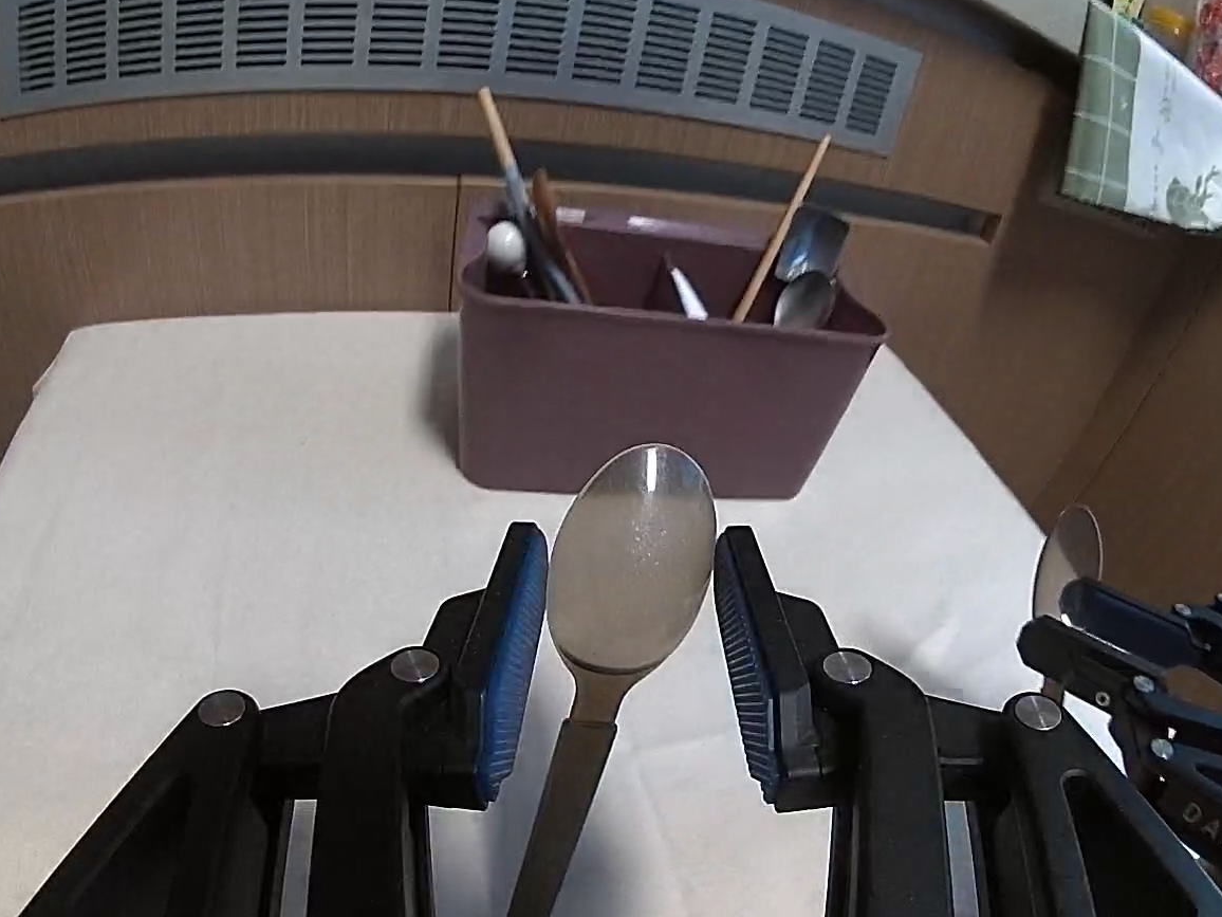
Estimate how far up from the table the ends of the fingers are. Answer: I'd estimate 12.5cm.
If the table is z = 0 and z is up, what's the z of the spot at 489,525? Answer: Its height is 0.0cm.
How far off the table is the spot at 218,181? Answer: Its height is 8.7cm.
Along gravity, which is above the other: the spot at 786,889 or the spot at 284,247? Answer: It's the spot at 284,247.
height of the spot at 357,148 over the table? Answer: It's 10.5cm up.
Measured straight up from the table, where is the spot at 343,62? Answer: It's 15.7cm up.
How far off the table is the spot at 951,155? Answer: Its height is 15.5cm.
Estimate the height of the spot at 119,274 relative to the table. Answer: Its height is 3.2cm.
